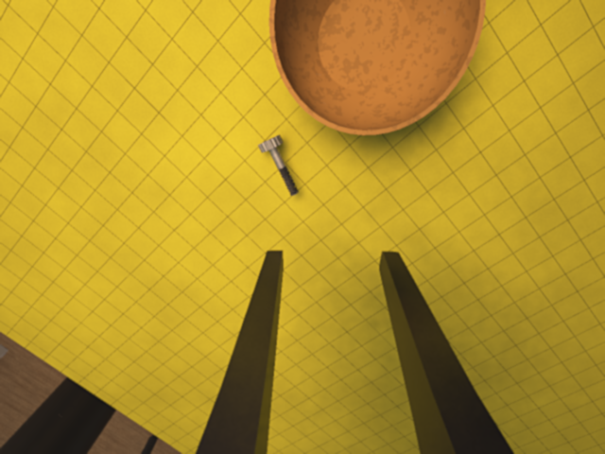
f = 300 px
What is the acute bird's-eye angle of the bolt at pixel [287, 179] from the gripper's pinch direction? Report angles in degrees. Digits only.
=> 65
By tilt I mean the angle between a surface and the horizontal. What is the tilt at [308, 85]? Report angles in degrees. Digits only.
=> 57
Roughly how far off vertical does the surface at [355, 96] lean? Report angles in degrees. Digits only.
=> 48
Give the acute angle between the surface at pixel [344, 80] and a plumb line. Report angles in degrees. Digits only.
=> 89
